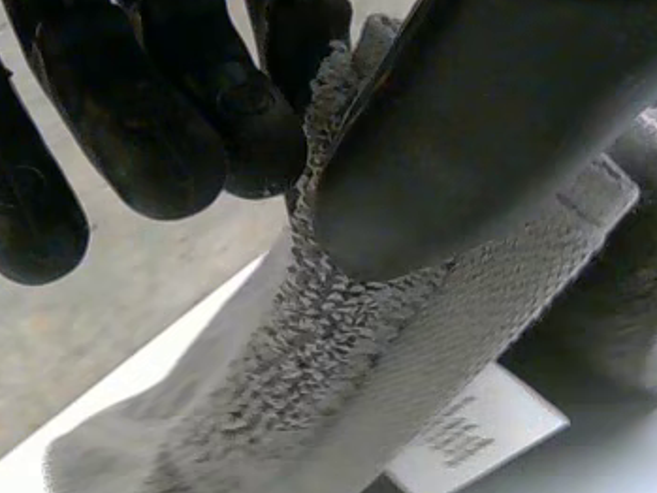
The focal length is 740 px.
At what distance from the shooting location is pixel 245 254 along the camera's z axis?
0.616 meters

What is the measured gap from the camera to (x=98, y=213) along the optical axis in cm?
56.4

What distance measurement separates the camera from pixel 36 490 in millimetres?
427

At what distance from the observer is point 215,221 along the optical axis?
60.6cm

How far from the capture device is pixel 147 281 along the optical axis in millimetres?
582
